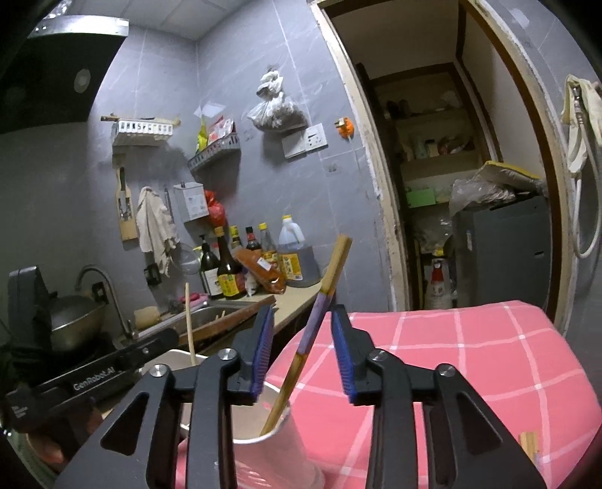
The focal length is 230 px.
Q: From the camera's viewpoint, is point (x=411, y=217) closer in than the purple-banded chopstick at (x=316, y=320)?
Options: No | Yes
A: No
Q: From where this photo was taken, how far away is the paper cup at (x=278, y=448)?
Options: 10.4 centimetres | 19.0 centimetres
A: 10.4 centimetres
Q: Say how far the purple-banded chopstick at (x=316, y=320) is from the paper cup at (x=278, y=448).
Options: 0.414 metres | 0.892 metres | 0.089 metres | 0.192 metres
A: 0.089 metres
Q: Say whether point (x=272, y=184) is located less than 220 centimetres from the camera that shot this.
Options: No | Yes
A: Yes
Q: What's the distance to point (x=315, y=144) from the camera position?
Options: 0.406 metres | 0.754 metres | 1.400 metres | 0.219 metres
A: 0.754 metres
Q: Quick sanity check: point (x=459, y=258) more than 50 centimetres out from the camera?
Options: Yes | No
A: Yes
